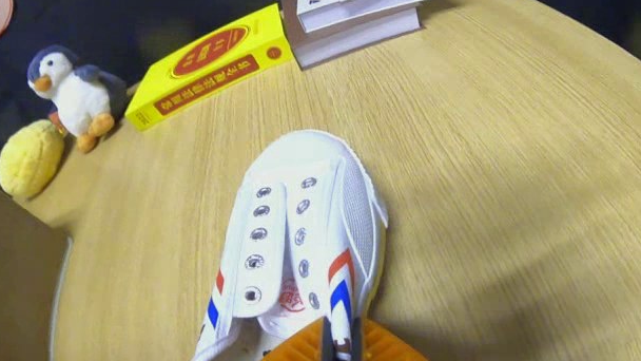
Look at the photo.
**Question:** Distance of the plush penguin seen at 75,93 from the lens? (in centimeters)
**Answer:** 47.6

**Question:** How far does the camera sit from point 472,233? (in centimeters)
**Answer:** 19.7

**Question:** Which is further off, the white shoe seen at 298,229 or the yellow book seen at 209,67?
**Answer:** yellow book

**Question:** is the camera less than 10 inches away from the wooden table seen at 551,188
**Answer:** yes

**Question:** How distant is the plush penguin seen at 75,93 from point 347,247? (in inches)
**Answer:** 22.9

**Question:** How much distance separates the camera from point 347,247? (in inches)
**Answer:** 6.4

